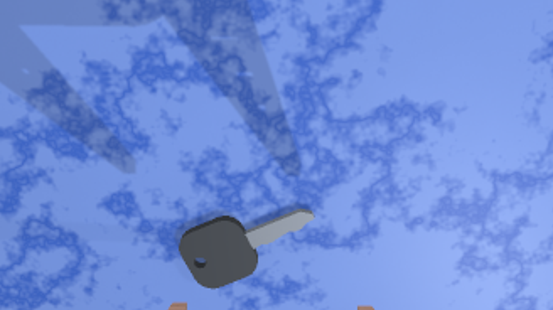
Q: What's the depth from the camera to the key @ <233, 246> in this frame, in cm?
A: The key @ <233, 246> has a depth from the camera of 18.5 centimetres.
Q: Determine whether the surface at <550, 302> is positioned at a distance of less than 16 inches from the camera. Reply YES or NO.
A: YES
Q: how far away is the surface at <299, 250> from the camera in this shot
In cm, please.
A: In this image, the depth of the surface at <299, 250> is roughly 18.9 centimetres.
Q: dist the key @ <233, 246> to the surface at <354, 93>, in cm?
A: Measured in 3D, the distance from the key @ <233, 246> to the surface at <354, 93> is 6.1 centimetres.
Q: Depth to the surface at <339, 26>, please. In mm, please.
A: From the viewpoint of this photo, the surface at <339, 26> is 161 millimetres away.
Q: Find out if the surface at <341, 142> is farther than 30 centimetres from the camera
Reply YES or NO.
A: NO
